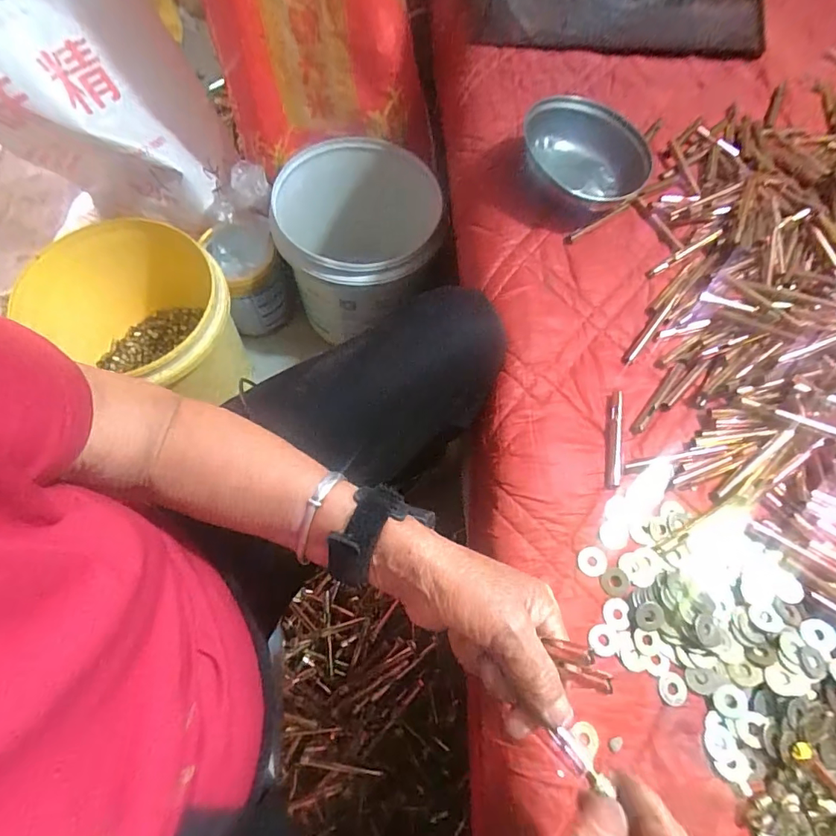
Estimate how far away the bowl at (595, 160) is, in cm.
52.4
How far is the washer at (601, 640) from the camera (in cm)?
36.3
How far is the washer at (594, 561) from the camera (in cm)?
38.7
